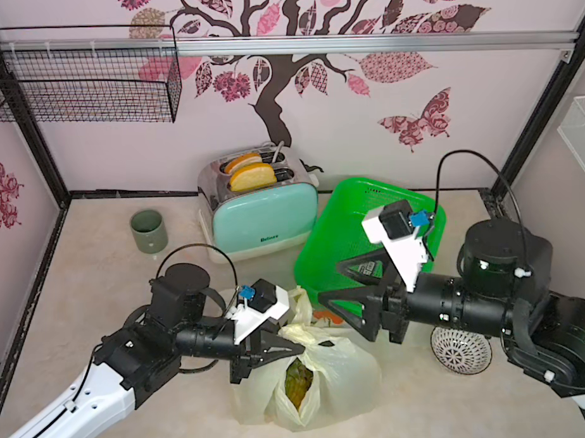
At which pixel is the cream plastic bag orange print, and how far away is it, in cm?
(345, 376), 65.5 cm
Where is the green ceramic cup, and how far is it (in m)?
(148, 228), 1.063 m
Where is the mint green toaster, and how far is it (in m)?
(237, 225), 0.977 m
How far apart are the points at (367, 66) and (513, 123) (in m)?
0.415
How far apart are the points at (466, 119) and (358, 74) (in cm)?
30.9
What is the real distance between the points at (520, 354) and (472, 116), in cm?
83.9
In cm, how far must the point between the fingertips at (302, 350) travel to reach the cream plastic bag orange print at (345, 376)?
7.2
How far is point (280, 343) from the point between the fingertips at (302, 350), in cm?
4.6
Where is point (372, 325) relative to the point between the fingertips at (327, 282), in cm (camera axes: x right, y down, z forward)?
3.9, 4.0, -6.9
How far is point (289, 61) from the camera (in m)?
0.993
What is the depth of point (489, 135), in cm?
115.2
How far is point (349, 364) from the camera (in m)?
0.653
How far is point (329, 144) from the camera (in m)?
1.180
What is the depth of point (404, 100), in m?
1.070
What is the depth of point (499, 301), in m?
0.438
